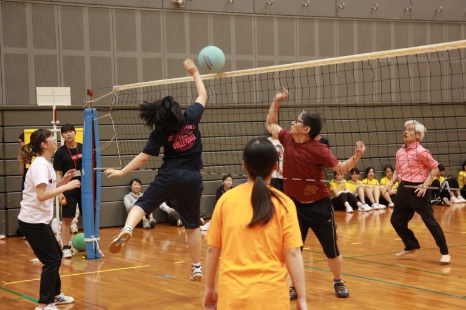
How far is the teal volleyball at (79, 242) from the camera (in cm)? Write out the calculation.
Opposite edges: (79, 232), (79, 251)
Actual size ≈ 25.7 cm
Size in the image = 251 - 232 = 19 px
Focal length ≈ 620 px
Distance from the camera = focal length * actual size / size in the image = 620 * 25.7 / 19 = 838.6 cm
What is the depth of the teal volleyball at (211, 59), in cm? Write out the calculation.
Opposite edges: (197, 59), (225, 59)
Actual size ≈ 30.1 cm
Size in the image = 225 - 197 = 28 px
Distance from the camera = focal length * actual size / size in the image = 620 * 30.1 / 28 = 666.5 cm
